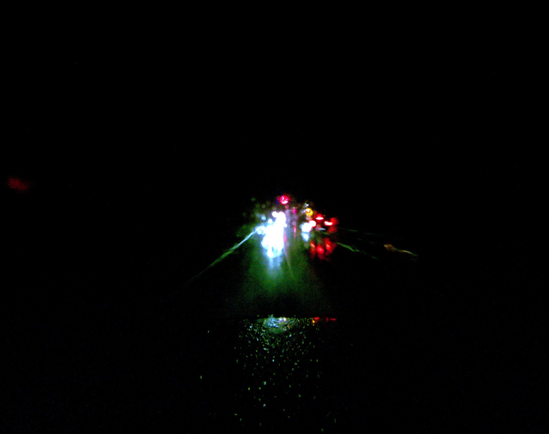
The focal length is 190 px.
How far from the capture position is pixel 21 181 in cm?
427

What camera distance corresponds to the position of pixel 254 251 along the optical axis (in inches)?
367

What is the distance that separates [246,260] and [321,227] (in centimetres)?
848

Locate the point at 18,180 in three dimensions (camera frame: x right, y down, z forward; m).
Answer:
(-6.04, -0.89, 4.52)

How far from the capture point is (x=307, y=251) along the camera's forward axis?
29.0 feet

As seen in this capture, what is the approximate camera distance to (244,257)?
7870mm

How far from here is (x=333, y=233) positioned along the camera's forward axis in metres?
14.3

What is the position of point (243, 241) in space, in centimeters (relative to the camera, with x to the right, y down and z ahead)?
(-202, 145, 1224)

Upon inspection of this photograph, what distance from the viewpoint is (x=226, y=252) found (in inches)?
337

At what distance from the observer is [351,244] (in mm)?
10376

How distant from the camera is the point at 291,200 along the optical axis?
69.6 m

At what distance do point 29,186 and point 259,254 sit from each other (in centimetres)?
676

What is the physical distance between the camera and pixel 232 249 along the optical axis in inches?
370

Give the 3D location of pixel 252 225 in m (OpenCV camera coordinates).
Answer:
(-3.80, 0.97, 31.35)
